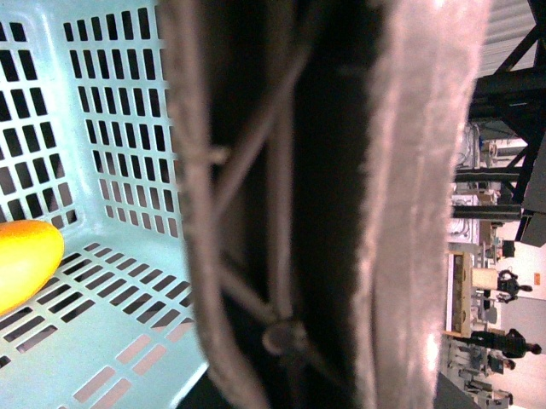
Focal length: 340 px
How far back from the lens is pixel <138, 195>? Give it in cm. Leave out the unit.
31.6

Along the viewing direction, how far away is pixel <43, 262>? Give it in cm. Leave out the unit.
25.4

How distant is pixel <138, 195> from pixel <91, 231>? Give it in cm. Leave out the unit.
6.8

